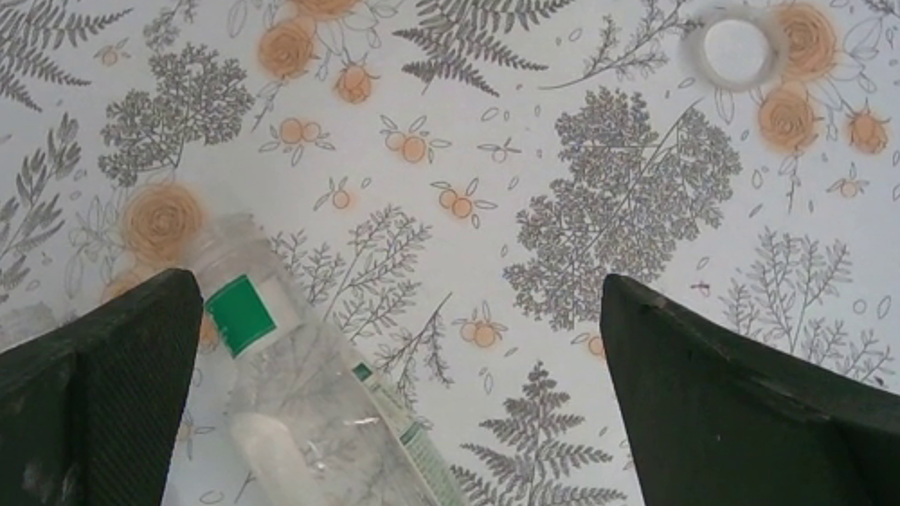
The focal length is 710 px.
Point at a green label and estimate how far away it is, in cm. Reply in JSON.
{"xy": [236, 308], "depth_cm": 29.7}
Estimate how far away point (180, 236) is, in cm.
34.4
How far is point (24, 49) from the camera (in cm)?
36.1
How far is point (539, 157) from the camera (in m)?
0.344
